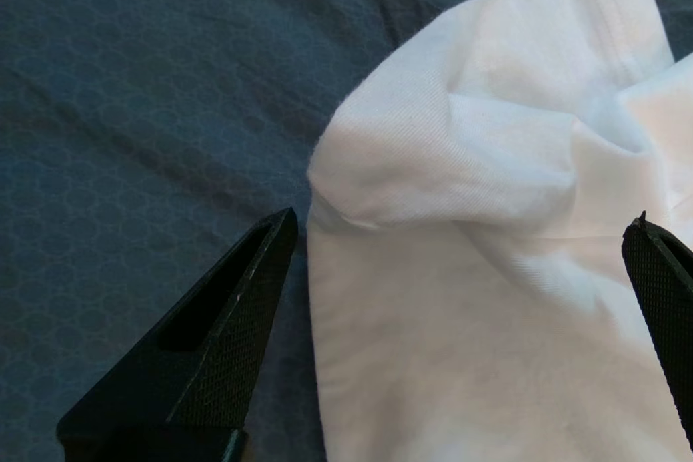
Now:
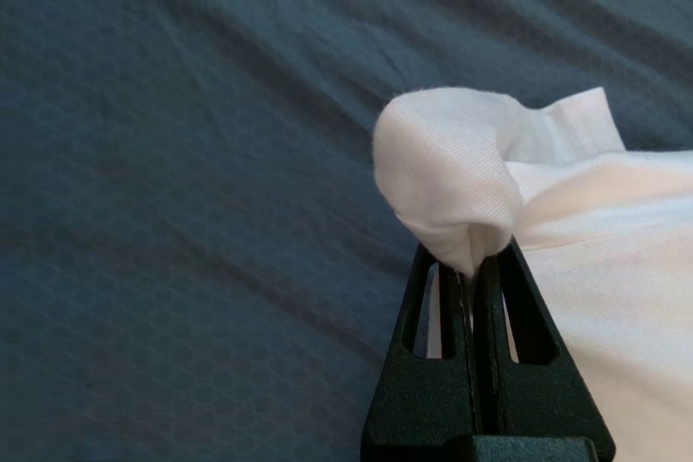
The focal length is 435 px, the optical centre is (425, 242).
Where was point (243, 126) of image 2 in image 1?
out of view
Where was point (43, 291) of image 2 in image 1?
out of view
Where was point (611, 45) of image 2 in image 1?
out of view
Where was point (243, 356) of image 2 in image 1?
[139, 246]
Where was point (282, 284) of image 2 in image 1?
[186, 158]
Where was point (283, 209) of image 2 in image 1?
[184, 64]
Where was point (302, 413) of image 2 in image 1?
hidden
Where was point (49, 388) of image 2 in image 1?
out of view
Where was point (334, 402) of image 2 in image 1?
hidden
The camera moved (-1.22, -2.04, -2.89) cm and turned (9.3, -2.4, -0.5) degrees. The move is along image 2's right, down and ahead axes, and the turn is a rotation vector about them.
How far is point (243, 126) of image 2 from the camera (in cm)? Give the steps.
Match in image 1: out of view, so can't triangulate
Depth ≈ 17.6 cm
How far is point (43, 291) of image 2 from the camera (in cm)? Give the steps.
Match in image 1: out of view, so can't triangulate
Depth ≈ 14.7 cm
